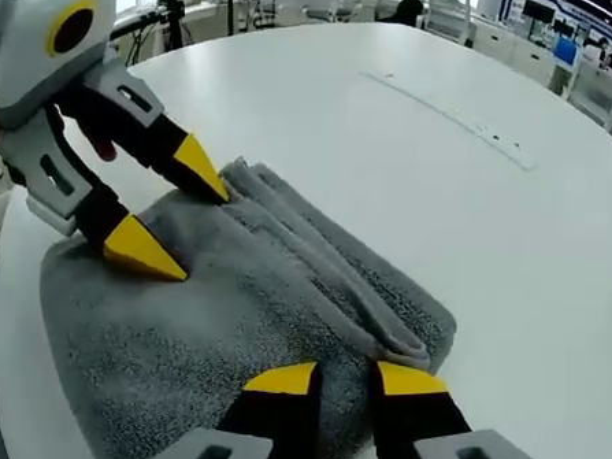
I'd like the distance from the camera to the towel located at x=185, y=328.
12.1 centimetres from the camera.
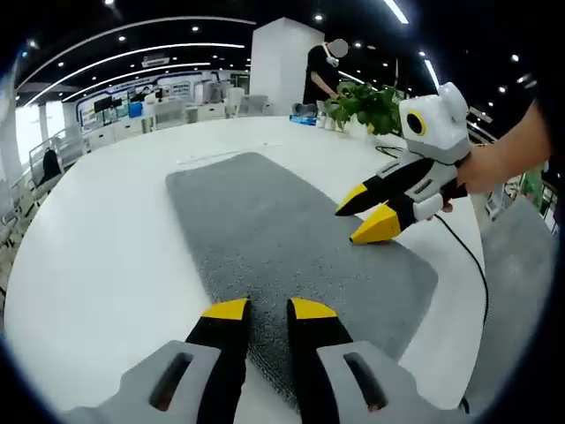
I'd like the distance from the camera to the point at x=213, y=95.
268.5 centimetres from the camera.
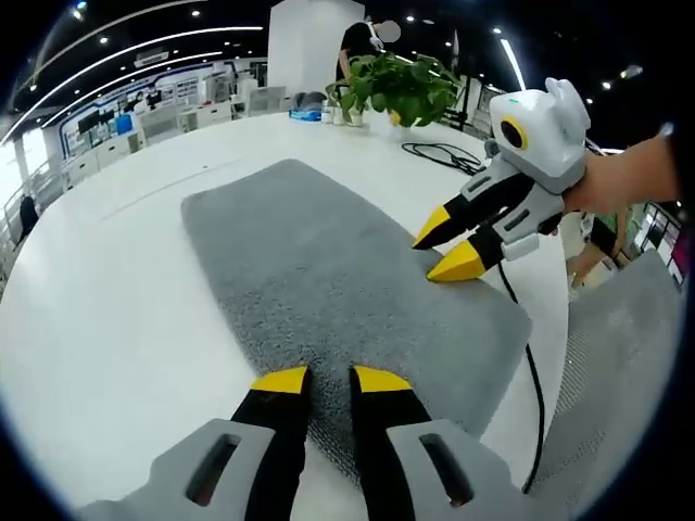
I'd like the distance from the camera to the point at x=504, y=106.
10.5 centimetres from the camera.
